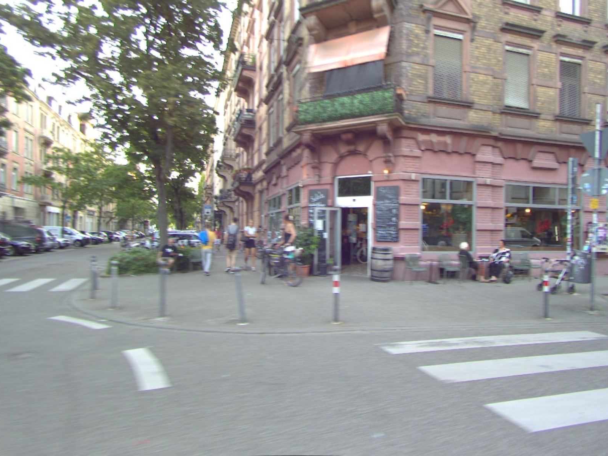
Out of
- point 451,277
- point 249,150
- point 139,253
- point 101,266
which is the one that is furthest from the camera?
point 249,150

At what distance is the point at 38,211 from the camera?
139ft

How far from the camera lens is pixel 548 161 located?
42.8 feet

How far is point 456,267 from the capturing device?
11.4 metres

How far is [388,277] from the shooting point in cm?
1076

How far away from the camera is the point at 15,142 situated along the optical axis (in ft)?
119

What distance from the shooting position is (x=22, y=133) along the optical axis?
37.8 m

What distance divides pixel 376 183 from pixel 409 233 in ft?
5.73

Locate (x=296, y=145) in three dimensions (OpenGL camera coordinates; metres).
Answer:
(-0.28, 2.86, -13.57)

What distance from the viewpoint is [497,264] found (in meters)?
11.3

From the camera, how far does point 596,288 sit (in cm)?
976

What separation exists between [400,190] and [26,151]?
4252 centimetres

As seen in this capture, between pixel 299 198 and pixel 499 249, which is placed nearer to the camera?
pixel 499 249

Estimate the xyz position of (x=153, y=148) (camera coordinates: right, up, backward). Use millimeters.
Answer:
(-5857, 2994, -14518)

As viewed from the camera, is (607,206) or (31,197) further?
(31,197)

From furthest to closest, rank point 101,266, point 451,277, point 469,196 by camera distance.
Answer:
1. point 101,266
2. point 469,196
3. point 451,277

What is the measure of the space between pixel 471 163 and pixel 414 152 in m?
2.17

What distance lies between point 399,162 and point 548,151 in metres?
6.07

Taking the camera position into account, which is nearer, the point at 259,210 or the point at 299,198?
the point at 299,198

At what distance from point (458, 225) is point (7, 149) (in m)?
36.9

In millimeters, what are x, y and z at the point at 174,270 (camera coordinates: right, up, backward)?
(-4610, -1457, -13226)

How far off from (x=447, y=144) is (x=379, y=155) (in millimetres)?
2139

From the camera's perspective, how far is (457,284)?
10016 millimetres
